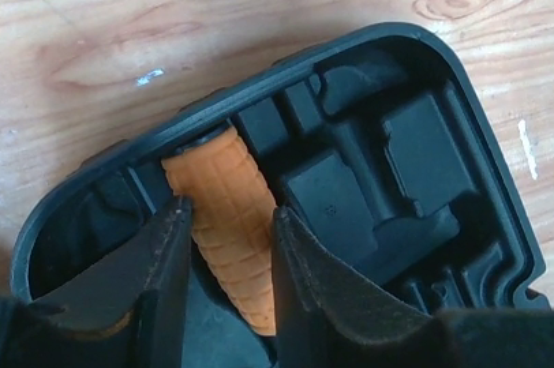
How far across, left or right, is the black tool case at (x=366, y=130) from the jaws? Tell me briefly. Maybe 4.2 cm to the right.
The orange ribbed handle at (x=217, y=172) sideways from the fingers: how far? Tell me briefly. That's 0.4 cm to the left.
